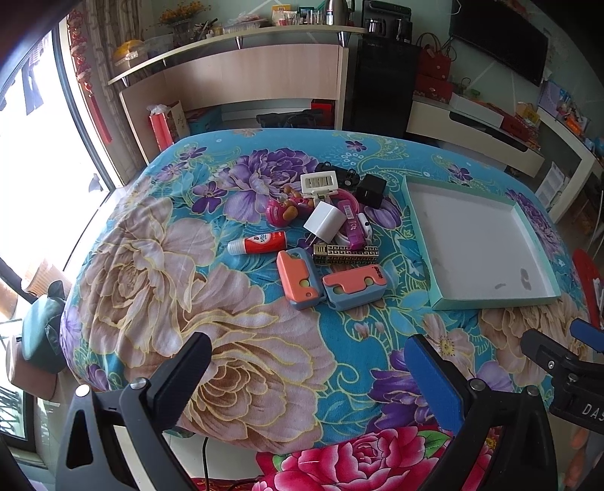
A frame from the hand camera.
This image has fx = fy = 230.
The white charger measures 1.6 inches across.
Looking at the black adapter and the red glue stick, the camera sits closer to the red glue stick.
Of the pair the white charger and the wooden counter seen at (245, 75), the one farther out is the wooden counter.
